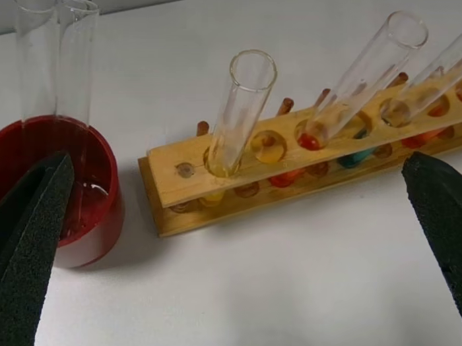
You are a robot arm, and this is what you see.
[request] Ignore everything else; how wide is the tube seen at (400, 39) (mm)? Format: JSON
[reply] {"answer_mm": 18}
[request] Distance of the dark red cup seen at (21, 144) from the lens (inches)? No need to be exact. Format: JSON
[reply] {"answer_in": 10}
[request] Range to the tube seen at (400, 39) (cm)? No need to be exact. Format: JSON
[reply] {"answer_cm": 17}
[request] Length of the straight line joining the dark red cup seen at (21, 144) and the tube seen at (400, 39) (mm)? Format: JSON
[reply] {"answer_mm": 218}
